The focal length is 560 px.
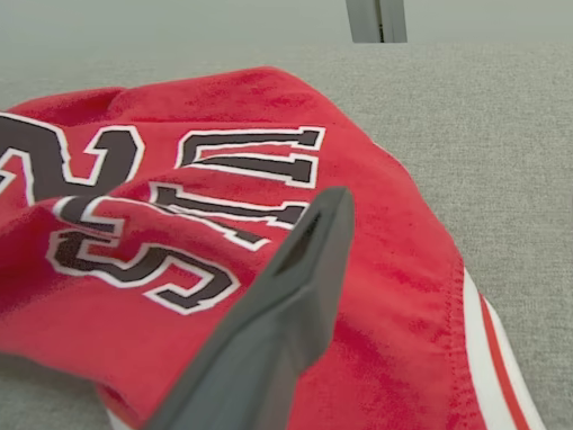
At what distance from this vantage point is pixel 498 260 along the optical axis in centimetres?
21.9

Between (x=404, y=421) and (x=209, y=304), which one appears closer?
(x=404, y=421)

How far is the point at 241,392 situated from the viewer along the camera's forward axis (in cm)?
7.4

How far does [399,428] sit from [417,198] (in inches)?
3.07

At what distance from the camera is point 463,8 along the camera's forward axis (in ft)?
2.190

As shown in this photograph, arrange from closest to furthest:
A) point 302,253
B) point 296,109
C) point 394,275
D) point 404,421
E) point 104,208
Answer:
1. point 302,253
2. point 404,421
3. point 394,275
4. point 104,208
5. point 296,109

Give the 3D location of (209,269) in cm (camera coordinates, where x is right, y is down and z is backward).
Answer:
(-2.4, 1.8, -19.8)

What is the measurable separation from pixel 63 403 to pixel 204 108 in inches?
4.76

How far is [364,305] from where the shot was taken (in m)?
0.171

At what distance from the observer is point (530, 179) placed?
0.250 meters

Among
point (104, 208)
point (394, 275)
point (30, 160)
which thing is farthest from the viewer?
point (30, 160)

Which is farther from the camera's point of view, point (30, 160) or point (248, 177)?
point (30, 160)

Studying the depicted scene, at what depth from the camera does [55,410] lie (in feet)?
0.731

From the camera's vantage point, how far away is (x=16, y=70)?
0.488 m

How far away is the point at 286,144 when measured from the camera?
0.220 m

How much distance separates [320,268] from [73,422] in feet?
0.521

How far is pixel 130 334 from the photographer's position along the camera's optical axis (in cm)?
19.5

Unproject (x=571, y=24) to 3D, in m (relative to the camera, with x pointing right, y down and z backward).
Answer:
(0.356, -0.243, -0.630)

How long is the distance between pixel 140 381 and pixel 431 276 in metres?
0.090

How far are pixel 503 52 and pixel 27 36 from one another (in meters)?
0.765

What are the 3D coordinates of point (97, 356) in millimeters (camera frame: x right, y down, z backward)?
(-55, 42, -194)

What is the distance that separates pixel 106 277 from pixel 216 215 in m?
0.042

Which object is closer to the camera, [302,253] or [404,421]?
[302,253]
